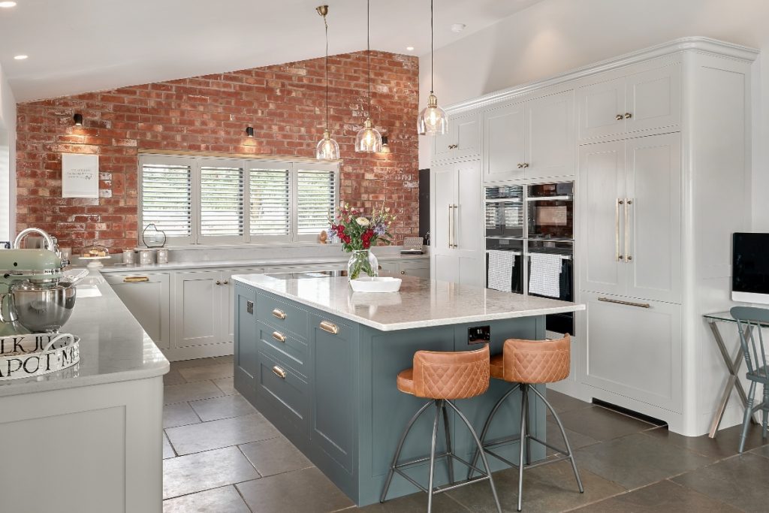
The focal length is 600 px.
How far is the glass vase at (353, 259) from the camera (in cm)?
409.4
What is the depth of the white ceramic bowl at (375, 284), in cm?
383.6
